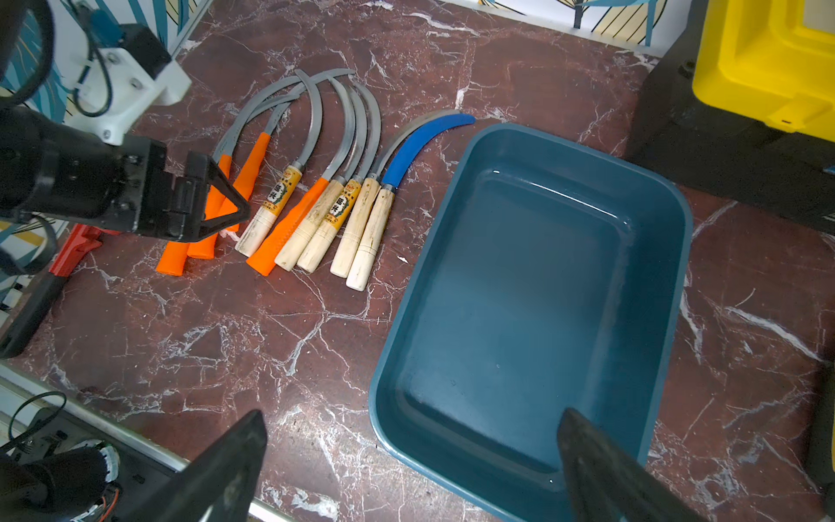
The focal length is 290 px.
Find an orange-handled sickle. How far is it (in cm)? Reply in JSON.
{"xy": [175, 263], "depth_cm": 37.6}
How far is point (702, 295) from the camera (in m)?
0.36
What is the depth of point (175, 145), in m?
0.44
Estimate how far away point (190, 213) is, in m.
0.23
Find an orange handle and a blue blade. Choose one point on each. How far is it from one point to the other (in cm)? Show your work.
Orange handle: pixel (262, 259), depth ≈ 37.2 cm
Blue blade: pixel (422, 136), depth ≈ 41.8 cm
Gap in the image plane ≈ 26.1 cm
Depth gap = 41.8 - 37.2 = 4.6 cm
Straight-line distance = sqrt(gap in the image plane^2 + depth gap^2) = sqrt(26.1^2 + 4.6^2) = 26.5 cm
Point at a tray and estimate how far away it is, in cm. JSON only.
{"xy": [535, 323], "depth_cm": 35.3}
